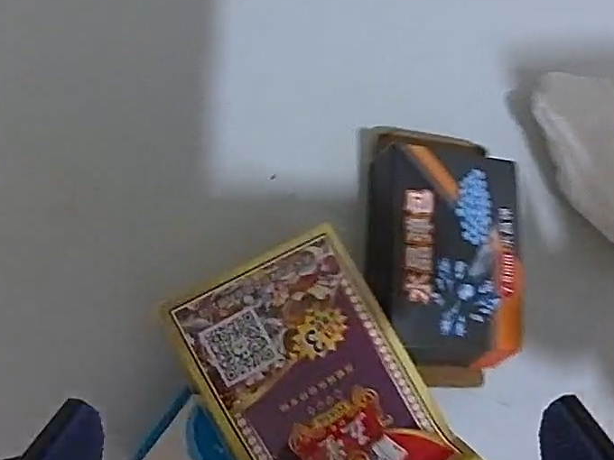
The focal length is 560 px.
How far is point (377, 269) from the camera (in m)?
0.191
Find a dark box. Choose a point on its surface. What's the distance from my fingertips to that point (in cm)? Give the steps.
Where the fingertips would meet: at (318, 390), depth ~ 13.1 cm
Dark box: at (441, 248), depth ~ 18.8 cm
Ahead = object depth - fingertip depth = 18.8 - 13.1 = 5.7 cm
Right of the fingertips ~ 4.2 cm
Down from the fingertips ~ -3.4 cm
Total distance = sqrt(ahead**2 + right**2 + down**2) = sqrt(5.7**2 + 4.2**2 + (-3.4)**2) = 7.9 cm
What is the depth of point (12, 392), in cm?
17.5
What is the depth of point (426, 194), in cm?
19.0
